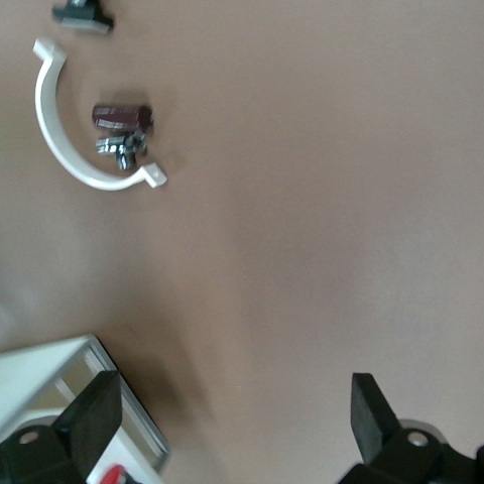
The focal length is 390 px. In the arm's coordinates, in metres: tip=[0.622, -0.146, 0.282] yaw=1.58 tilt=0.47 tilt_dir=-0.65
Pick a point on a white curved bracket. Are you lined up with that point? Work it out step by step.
White curved bracket: at (51, 55)
Going straight down, the gripper lands at: (329, 190)
Offset right in the image: about -0.308 m
Offset up in the image: about 0.135 m
Image right, in the arm's axes = (cos(yaw), sin(yaw)) = (cos(1.58), sin(1.58)) = (-0.009, 1.000)
Image up, in the arm's axes = (-sin(yaw), cos(yaw)) = (-1.000, -0.009)
Move = offset right * image right + offset up * image up = -0.308 * (-0.009, 1.000) + 0.135 * (-1.000, -0.009) = (-0.132, -0.309) m
Target = tip + move = (0.622, -0.146) + (-0.132, -0.309) = (0.490, -0.455) m
Distance to move = sqrt((-0.132)^2 + (-0.309)^2) = 0.336 m
Lined up (within 0.02 m)? 0.336 >= 0.02, so no
